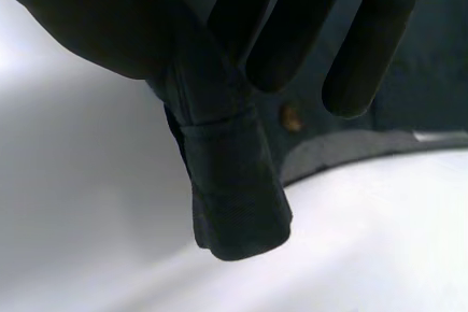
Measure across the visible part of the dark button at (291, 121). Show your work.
Actual span ≈ 2.0 cm
Endpoints: (284, 105), (296, 132)
Span in the image = √((296 - 284)² + (132 - 105)²) = 30 px
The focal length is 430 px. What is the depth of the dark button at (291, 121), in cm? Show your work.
Depth = focal length × actual span / span in the image = 430 × 2.0 / 30 = 28.7 cm
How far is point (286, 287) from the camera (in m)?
0.244
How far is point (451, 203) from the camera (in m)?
0.329
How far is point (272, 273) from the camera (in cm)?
24.2
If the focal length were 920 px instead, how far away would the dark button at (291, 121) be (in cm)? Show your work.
Depth = focal length × actual span / span in the image = 920 × 2.0 / 30 = 61.3 cm
